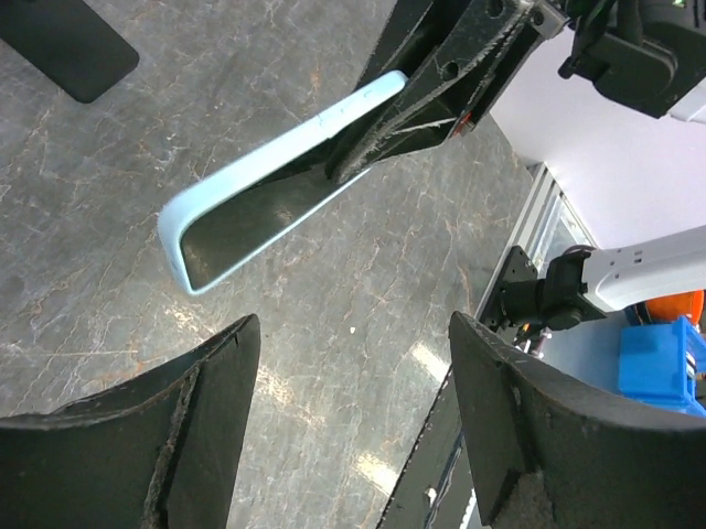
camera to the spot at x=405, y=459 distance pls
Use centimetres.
49.1 cm.
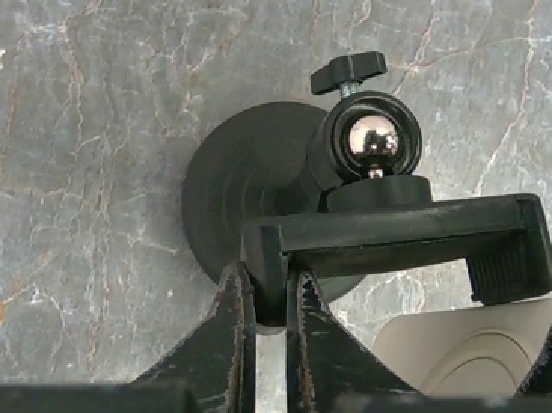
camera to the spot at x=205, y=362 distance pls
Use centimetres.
8.8 cm.
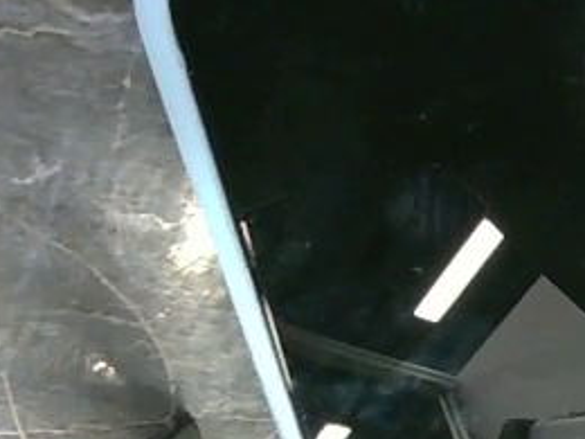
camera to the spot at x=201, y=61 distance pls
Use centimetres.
9.9 cm.
